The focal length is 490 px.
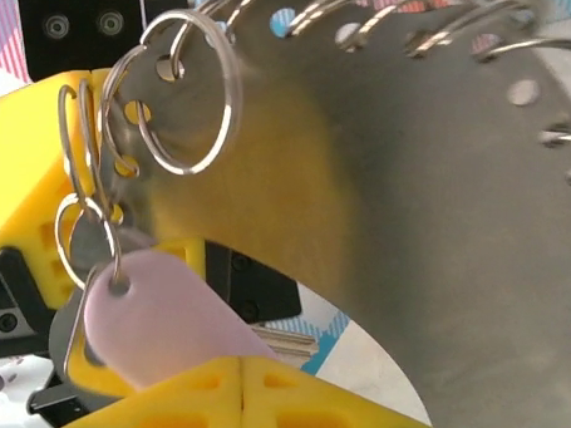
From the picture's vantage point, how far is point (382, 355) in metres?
0.630

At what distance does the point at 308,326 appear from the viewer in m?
0.787

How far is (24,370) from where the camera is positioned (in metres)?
0.289

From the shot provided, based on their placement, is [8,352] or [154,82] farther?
[8,352]

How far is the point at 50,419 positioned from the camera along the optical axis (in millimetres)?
254

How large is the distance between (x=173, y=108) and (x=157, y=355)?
0.048 meters

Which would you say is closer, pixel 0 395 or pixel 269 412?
pixel 269 412

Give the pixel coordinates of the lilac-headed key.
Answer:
(158, 314)

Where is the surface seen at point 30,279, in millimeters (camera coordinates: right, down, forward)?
(-52, 13, 96)

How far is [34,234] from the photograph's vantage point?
88 millimetres

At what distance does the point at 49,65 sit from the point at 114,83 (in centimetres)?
9.2

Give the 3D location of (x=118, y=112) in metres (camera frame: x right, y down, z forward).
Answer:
(-0.032, -0.019, 0.090)

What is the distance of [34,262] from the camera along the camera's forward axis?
0.304ft

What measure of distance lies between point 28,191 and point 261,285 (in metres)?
0.085

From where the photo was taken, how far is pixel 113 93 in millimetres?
89

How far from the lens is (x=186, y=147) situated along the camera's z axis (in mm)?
100
